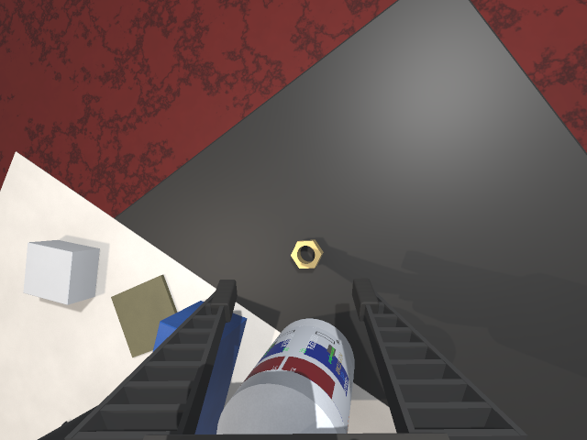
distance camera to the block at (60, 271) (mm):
247
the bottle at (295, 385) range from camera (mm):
138
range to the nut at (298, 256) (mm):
219
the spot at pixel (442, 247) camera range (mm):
201
